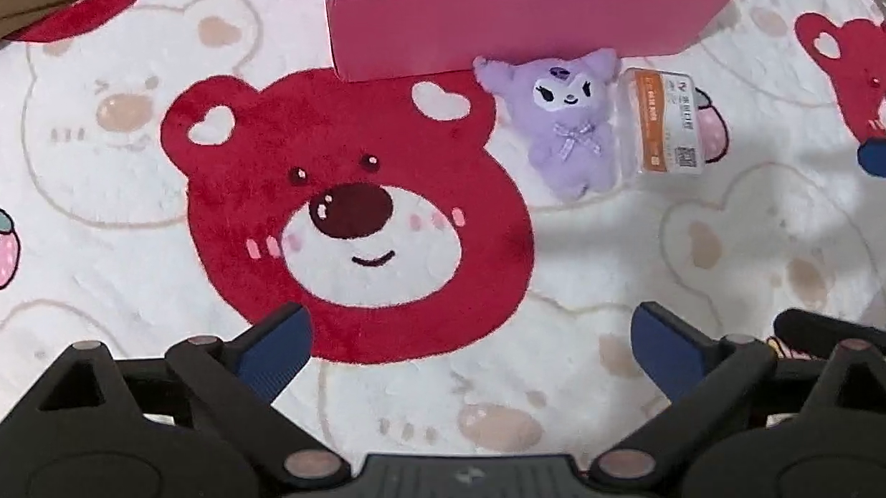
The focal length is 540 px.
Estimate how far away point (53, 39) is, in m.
0.35
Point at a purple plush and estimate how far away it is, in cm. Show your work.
Location: (558, 102)
Opposite edges: (545, 59), (555, 194)
Apparent size = √((555 − 545)² + (194 − 59)²) = 135 px
Physical size ≈ 9.7 cm
Depth = focal length × physical size / apparent size = 540 × 9.7 / 135 = 38.8 cm
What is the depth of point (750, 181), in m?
0.40
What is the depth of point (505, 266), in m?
0.36
